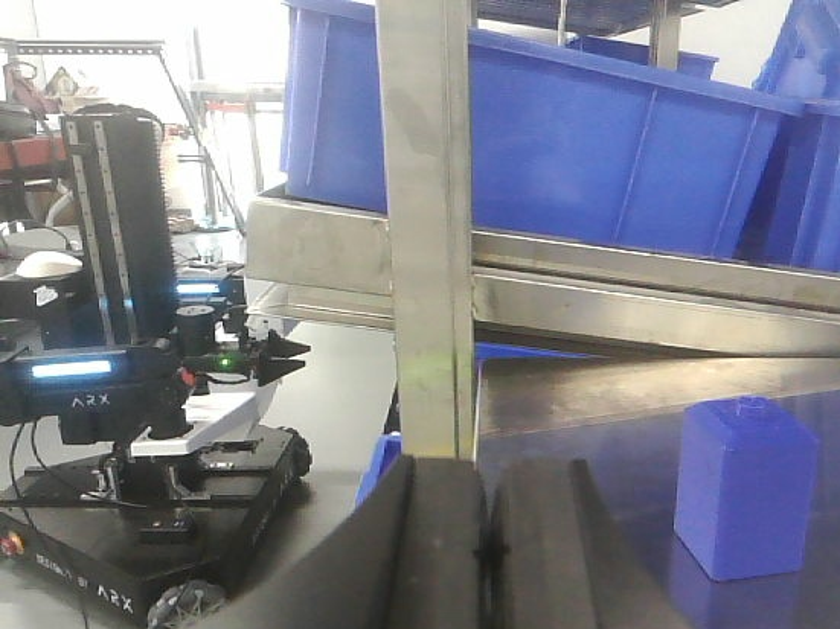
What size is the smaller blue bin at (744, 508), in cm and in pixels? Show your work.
Actual size ≈ 8.2 cm
Endpoints: (738, 578), (754, 396)
Apparent size = √((754 - 738)² + (578 - 396)²) = 183 px
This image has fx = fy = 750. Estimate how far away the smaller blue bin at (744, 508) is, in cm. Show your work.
Depth = focal length · actual size / apparent size = 750 · 8.2 / 183 = 33.6 cm
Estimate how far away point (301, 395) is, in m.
2.498
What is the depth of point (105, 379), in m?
1.241
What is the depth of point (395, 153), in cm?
55.8
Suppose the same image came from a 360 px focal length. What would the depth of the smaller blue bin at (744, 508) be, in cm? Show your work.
Depth = focal length · actual size / apparent size = 360 · 8.2 / 183 = 16.1 cm
